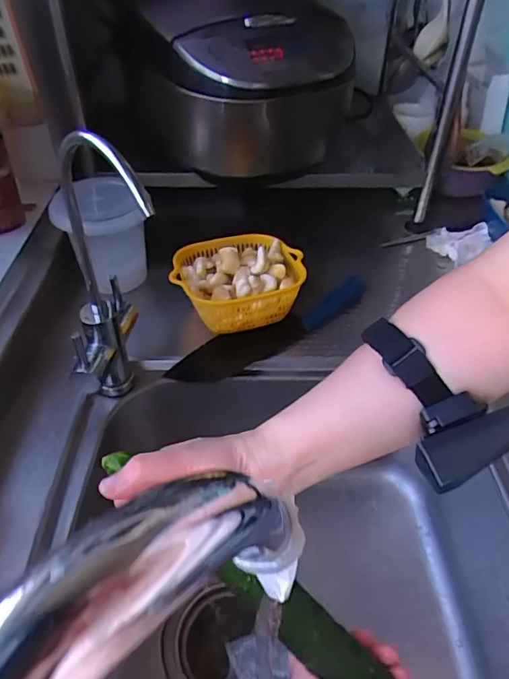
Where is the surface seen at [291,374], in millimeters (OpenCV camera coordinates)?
(42, 39, 570)

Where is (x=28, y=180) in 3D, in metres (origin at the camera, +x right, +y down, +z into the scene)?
(-0.340, -0.239, 0.755)

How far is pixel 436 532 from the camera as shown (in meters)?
0.59

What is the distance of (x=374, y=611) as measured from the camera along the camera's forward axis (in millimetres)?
558

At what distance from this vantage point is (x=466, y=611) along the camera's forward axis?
20.56 inches

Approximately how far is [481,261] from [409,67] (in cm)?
76.3

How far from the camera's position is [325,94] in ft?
2.07

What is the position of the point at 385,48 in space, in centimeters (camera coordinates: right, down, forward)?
(25.4, -56.4, 97.1)

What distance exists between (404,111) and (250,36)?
514 mm

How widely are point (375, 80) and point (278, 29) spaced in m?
0.46

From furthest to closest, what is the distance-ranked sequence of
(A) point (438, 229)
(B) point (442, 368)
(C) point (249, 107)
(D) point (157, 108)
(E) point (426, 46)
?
(E) point (426, 46) → (A) point (438, 229) → (D) point (157, 108) → (C) point (249, 107) → (B) point (442, 368)

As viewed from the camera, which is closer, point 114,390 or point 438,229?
point 114,390

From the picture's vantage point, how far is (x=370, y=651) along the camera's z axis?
14.17 inches

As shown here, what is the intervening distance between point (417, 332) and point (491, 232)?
1.572ft

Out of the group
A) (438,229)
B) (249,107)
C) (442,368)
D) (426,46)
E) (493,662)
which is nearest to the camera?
(442,368)

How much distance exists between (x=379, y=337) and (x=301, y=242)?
1.924 feet

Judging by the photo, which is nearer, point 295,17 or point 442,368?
point 442,368

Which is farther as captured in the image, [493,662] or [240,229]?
[240,229]

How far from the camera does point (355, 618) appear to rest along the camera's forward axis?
0.55 meters

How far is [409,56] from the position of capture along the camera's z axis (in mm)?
929

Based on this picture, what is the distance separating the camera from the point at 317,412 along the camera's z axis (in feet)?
1.15

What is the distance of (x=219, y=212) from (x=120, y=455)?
0.55m

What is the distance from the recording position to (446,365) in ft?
1.08
